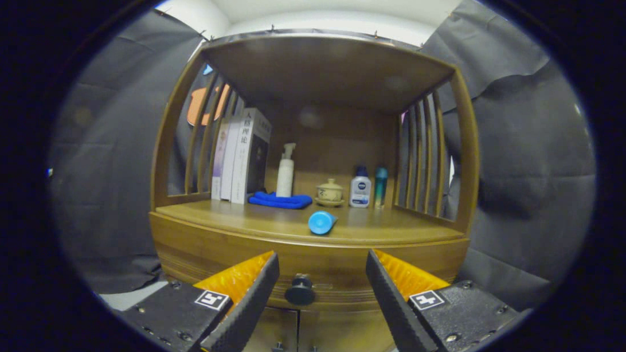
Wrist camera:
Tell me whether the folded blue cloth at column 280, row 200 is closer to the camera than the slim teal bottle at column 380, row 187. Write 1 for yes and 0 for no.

1

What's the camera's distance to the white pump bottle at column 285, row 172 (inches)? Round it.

About 21 inches

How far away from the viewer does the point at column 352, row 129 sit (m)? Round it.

About 0.58 meters

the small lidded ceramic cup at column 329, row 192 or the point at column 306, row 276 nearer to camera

The point at column 306, row 276

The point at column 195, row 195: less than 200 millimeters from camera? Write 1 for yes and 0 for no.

0

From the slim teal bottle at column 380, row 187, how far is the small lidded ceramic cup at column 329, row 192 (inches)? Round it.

About 7 inches

